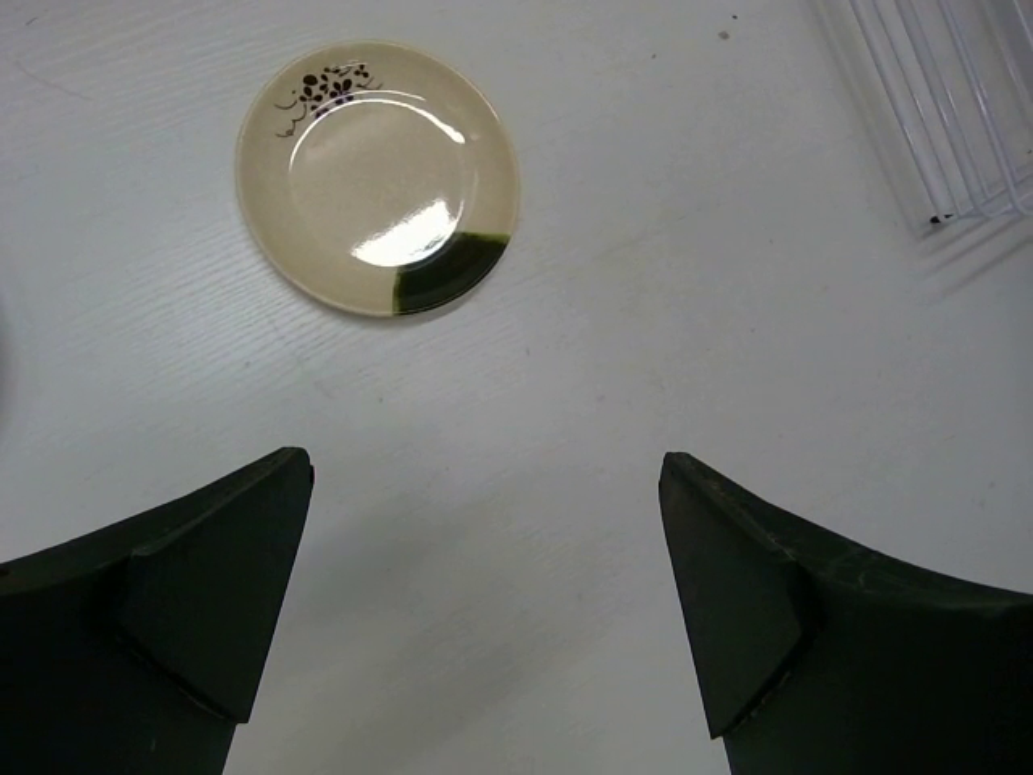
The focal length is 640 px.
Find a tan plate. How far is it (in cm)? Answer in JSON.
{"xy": [378, 181], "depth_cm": 35.7}
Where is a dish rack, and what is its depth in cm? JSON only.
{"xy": [953, 60], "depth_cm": 46.2}
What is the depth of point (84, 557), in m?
0.083
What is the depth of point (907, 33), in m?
0.452
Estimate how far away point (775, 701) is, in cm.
8.6
